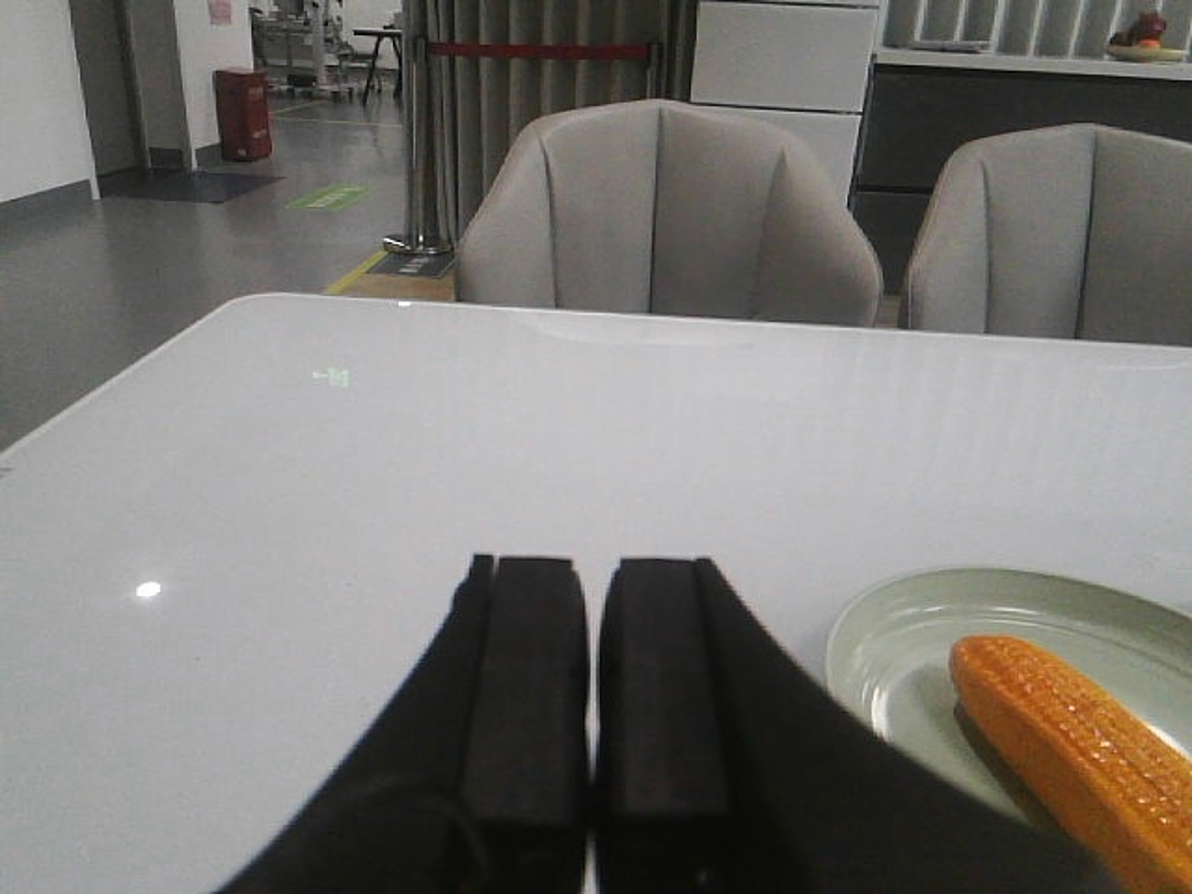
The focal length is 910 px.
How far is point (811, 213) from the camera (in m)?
1.059
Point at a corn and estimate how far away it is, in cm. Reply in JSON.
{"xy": [1107, 777], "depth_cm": 29.9}
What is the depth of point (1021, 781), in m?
0.339
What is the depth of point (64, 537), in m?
0.481
